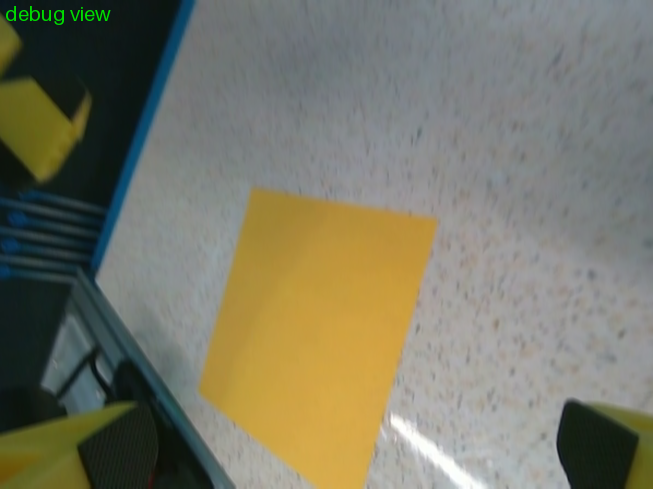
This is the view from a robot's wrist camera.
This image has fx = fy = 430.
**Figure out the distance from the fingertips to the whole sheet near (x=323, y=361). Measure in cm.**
20.6 cm.

